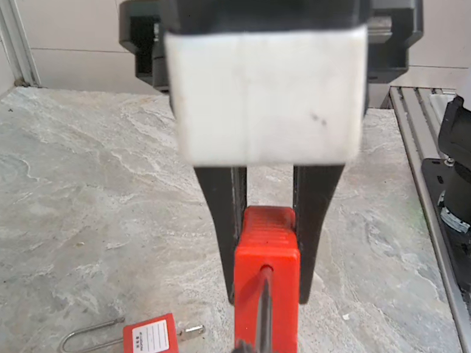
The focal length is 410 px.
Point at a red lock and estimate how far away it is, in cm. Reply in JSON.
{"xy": [268, 245], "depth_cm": 13.0}
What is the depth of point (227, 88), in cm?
6.2
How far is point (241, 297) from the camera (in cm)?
12.7
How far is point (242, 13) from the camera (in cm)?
5.8
